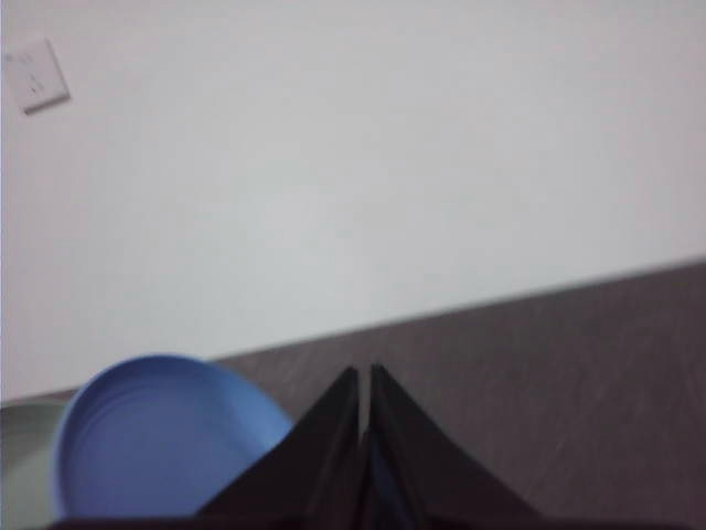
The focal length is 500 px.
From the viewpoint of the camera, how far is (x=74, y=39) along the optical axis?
2.408 ft

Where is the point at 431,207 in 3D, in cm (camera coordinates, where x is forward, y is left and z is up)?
(73.1, -10.3, 8.3)

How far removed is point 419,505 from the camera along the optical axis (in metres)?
0.068

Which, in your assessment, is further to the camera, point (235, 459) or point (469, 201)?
point (469, 201)

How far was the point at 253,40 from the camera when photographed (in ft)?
2.311

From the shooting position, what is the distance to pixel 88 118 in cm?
76.4

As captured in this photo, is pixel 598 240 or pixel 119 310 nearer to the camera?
pixel 598 240

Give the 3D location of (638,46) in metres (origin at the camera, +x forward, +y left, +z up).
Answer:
(0.638, -0.353, 0.277)

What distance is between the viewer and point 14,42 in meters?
0.745

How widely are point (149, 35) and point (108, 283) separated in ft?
1.300

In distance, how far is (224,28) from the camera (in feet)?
2.313

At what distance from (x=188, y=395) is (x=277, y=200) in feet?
1.412

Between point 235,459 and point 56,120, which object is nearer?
point 235,459

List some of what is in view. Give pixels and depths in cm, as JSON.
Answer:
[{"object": "blue plate", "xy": [154, 441], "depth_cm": 34.0}]

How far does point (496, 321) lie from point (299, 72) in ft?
1.462

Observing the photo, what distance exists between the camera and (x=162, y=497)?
32.4 cm

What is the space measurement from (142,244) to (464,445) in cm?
60.8

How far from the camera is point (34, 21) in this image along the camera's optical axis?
0.736 meters
